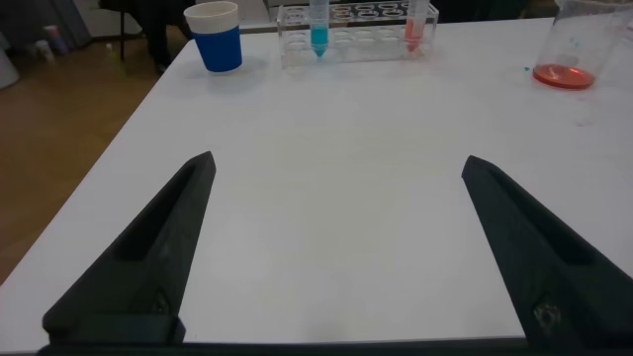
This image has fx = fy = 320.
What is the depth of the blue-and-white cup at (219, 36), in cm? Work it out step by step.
True size: about 6.2 cm
Opposite edges: (195, 39), (239, 34)
Size in the image = sqrt((239 - 195)^2 + (39 - 34)^2) = 44 px
Depth = focal length * true size / size in the image = 320 * 6.2 / 44 = 45.1 cm
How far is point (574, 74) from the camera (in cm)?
40.3
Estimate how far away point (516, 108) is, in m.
0.397
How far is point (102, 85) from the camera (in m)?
2.122
